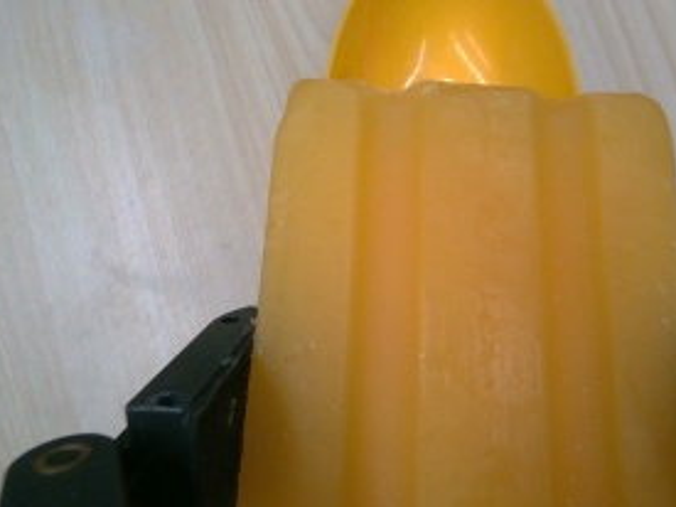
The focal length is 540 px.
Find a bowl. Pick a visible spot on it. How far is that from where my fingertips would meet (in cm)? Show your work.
Where the fingertips would meet: at (456, 326), depth ≈ 11.2 cm
Bowl: at (453, 45), depth ≈ 17.0 cm
Forward = object depth − fingertip depth = 17.0 − 11.2 = 5.8 cm
Right of the fingertips ≈ 0.4 cm
Down from the fingertips ≈ -8.6 cm
Total distance = √(forward² + right² + down²) = √(5.8² + 0.4² + (-8.6)²) = 10.4 cm
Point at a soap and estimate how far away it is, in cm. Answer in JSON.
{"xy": [473, 345], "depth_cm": 7.7}
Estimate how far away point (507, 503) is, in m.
0.073
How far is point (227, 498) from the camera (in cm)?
7.3
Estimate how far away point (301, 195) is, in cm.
8.3
